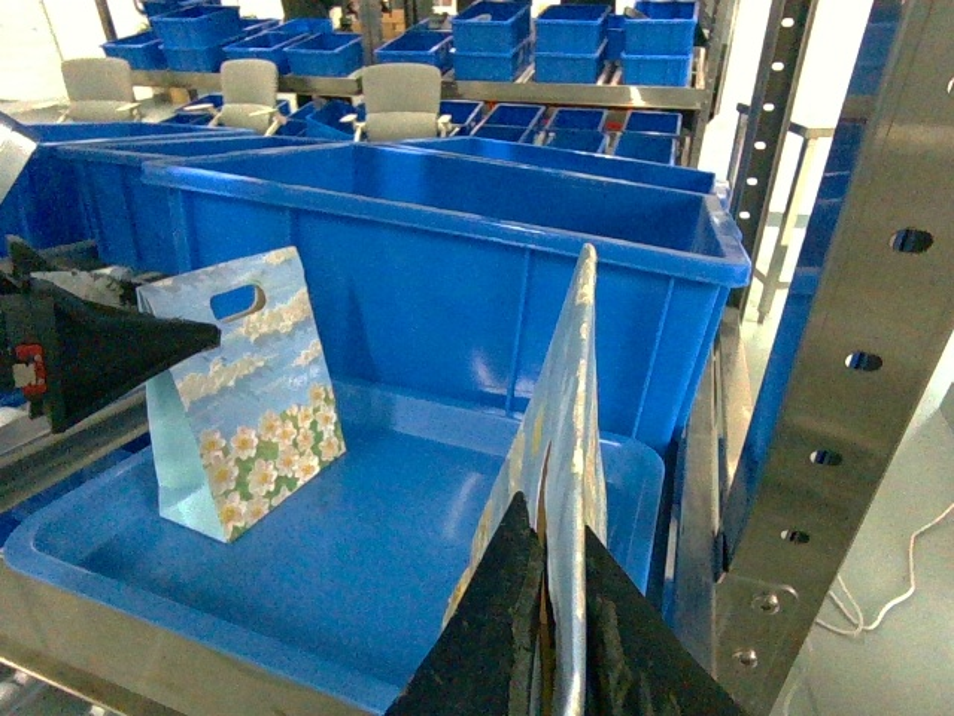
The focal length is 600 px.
[request] I'd like to know the width of the flower gift bag.
[reply] 12.4 cm
[request] Along the viewing direction, how far away is the flower gift bag?
[reply] 35.9 cm
